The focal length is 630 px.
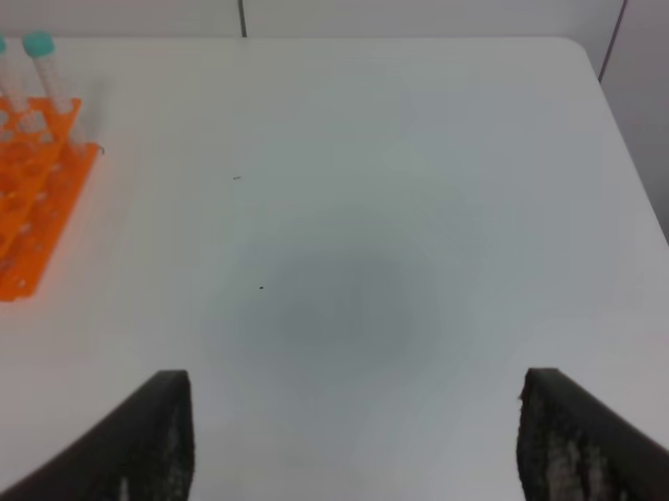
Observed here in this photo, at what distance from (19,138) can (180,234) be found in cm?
14.2

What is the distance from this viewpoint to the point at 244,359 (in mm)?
427

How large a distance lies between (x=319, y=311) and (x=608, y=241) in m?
0.236

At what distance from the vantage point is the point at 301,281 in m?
0.472

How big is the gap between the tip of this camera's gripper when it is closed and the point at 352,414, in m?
0.291

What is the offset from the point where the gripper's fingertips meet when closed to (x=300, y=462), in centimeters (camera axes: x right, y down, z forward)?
(-2.4, 9.6, 26.1)

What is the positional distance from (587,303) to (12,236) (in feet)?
1.315

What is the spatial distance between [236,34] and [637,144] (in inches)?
20.04

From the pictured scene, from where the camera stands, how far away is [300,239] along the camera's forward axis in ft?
1.642

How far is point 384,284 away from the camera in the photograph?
1.546ft

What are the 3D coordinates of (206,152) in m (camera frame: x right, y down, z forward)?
(-0.116, -0.088, 0.568)

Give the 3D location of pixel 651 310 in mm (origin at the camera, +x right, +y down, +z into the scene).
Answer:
(224, 42, 458)

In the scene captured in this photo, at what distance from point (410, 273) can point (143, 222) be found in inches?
8.49

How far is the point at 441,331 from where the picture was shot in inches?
17.46

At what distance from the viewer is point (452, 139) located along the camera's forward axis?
22.99 inches

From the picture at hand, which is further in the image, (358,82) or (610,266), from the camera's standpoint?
(358,82)

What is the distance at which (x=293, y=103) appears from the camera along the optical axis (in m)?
0.618

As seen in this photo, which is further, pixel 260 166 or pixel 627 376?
pixel 260 166

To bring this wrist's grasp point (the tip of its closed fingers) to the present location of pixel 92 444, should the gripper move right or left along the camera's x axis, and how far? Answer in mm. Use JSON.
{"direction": "left", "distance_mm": 42}

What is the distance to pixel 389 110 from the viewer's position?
61.2 cm

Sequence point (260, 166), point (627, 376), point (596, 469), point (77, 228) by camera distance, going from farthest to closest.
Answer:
point (260, 166), point (77, 228), point (627, 376), point (596, 469)

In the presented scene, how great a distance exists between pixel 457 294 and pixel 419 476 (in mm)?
140

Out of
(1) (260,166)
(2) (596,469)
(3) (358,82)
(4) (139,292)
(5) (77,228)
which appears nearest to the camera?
(2) (596,469)

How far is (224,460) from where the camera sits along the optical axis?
382 mm

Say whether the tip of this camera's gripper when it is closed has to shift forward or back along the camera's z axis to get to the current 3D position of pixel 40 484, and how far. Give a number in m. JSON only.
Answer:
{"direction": "back", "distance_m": 0.029}

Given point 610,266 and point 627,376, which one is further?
point 610,266

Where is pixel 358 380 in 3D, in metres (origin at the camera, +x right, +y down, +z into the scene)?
(0.014, 0.085, 0.418)
